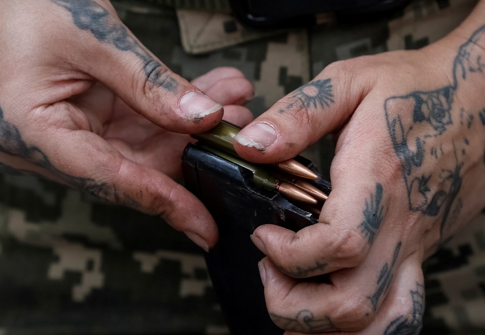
1. How much distance separates the camera from the copper bullet tip at x=297, y=169? Use m.
0.31 m
2. What's the overall length of the copper bullet tip at x=297, y=169? Use m.
0.02 m
